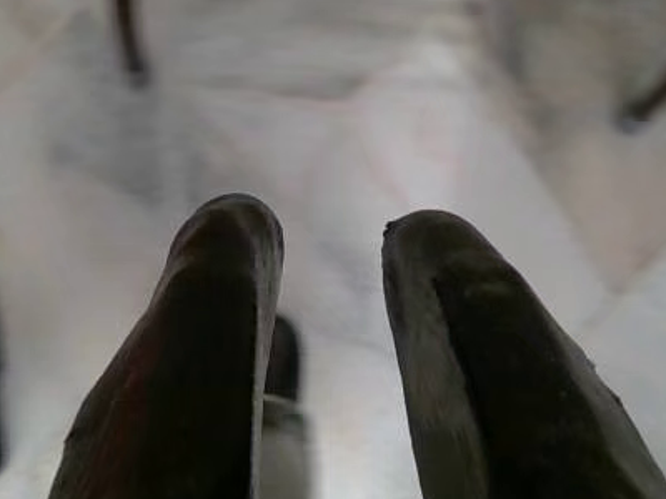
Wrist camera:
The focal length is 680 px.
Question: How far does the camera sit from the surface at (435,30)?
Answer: 641 mm

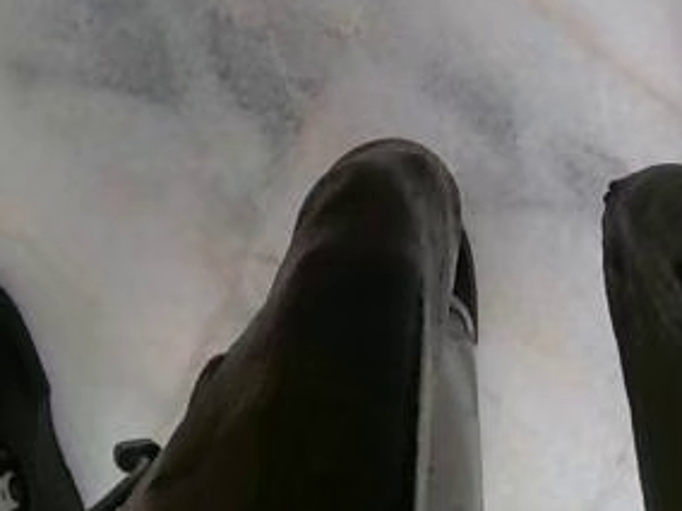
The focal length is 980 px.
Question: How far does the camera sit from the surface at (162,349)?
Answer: 675 mm

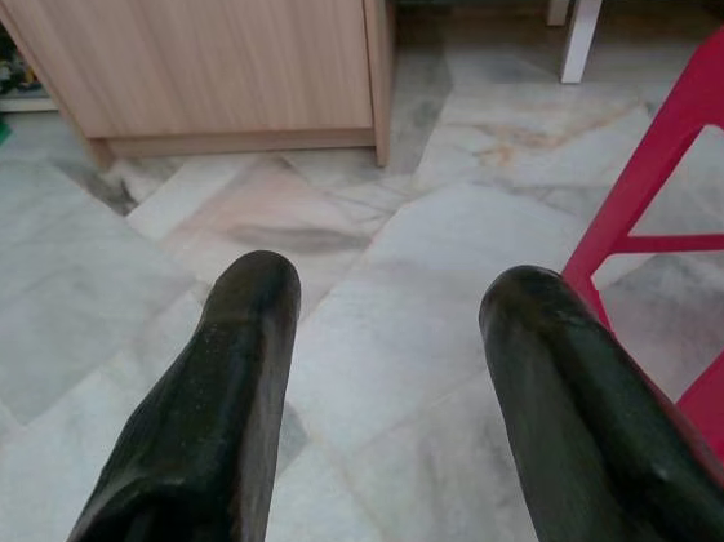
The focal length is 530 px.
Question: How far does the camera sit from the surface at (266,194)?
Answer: 965 mm

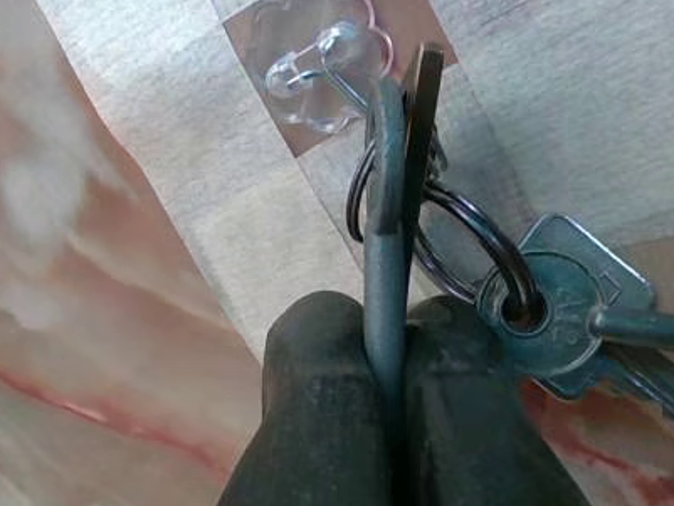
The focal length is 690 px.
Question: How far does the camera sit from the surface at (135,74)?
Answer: 126 mm

